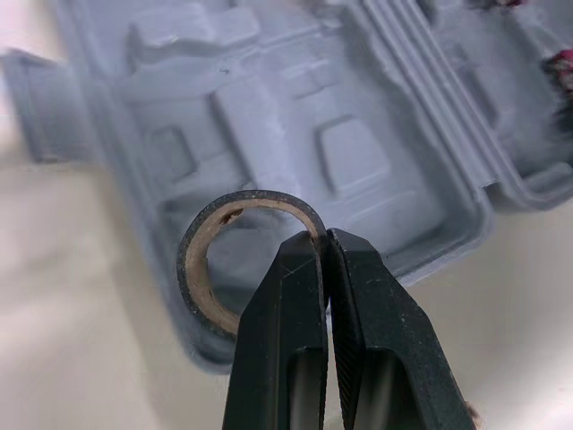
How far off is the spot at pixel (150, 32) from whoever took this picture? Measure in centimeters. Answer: 13.5 centimeters
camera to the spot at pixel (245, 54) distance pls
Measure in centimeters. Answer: 14.3 centimeters
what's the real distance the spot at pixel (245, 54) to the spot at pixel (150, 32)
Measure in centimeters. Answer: 3.7 centimeters
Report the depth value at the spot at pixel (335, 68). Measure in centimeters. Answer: 14.9 centimeters
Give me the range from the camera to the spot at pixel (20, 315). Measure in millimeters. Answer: 114 millimeters
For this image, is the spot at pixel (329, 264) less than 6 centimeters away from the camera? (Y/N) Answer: N
